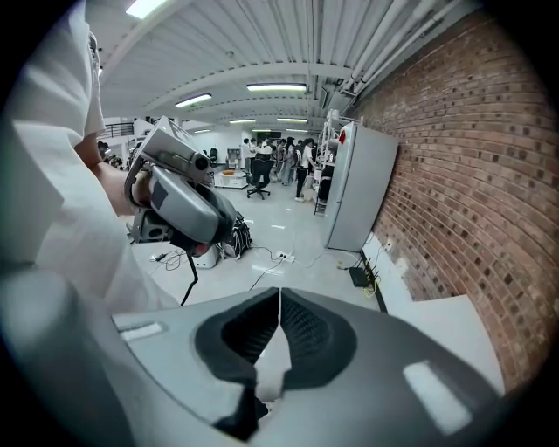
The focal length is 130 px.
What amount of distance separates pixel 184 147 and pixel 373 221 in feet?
6.123

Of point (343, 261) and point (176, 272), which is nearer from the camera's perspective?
point (176, 272)

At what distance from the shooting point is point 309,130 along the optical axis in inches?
184.20

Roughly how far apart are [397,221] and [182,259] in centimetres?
239.5

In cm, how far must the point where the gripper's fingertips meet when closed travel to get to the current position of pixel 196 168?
16.9

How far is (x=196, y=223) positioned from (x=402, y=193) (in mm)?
1641

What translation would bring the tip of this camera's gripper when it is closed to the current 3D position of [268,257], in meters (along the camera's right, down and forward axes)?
(-0.148, 0.382, 1.423)

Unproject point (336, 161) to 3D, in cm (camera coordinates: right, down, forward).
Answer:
(71.8, -77.6, 156.5)

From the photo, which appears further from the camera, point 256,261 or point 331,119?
point 331,119

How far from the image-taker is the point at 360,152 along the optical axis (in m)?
1.135

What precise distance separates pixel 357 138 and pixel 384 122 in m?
0.869

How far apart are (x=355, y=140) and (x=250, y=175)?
7.969ft

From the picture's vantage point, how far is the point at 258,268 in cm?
137.1

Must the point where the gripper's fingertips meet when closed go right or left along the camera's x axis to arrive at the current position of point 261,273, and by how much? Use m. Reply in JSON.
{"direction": "left", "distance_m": 0.202}

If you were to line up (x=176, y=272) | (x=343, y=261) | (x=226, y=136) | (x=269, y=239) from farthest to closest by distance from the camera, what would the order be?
(x=226, y=136) → (x=269, y=239) → (x=343, y=261) → (x=176, y=272)

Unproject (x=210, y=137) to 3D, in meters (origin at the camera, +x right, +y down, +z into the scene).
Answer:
(-3.250, -3.818, 4.981)

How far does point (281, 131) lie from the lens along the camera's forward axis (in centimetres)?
484.9

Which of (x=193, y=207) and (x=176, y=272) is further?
(x=176, y=272)

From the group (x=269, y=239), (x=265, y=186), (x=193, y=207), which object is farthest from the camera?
(x=265, y=186)

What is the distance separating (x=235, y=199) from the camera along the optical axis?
3043 millimetres

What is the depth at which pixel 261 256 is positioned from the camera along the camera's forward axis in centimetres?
154.1

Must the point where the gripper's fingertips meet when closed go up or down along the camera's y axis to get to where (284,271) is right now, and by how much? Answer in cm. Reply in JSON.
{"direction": "down", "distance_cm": 49.2}

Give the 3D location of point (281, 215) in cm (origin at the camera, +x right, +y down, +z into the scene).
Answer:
(0.1, -12.0, 255.1)

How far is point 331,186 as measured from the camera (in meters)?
1.767

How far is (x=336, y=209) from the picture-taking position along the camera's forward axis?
1482mm

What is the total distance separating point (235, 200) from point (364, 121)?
3168mm

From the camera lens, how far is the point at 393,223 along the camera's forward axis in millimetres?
1159
